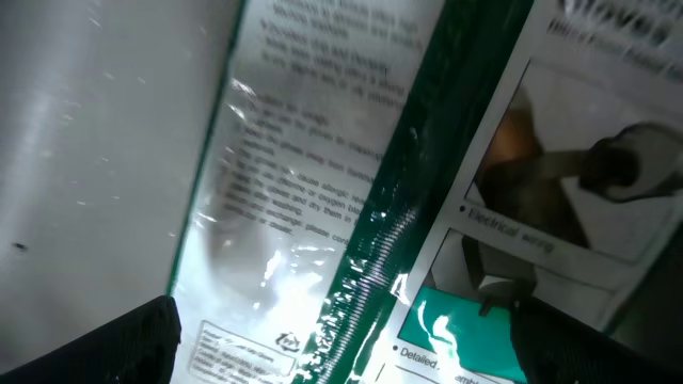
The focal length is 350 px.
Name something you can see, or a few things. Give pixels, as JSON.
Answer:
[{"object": "clear plastic packet", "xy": [321, 214]}]

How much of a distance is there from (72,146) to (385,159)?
0.10m

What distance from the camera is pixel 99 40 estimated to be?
0.341 feet

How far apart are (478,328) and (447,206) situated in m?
0.04

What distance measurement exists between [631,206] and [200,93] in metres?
0.13

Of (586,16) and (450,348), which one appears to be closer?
(586,16)

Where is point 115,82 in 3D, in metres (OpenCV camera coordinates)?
(-0.071, -0.034, 0.107)

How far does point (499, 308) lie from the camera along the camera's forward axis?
0.336ft

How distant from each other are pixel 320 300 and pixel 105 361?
0.06 meters

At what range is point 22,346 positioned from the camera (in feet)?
0.47

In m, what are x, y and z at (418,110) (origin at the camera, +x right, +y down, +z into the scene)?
(0.020, -0.022, 0.093)

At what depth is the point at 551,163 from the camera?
3.64 inches

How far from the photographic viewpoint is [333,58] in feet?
0.30

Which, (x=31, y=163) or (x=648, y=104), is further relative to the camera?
(x=31, y=163)

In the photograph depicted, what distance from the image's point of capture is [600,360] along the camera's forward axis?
63 millimetres

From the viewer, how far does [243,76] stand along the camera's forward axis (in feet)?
0.32

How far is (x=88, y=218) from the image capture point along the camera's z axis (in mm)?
122
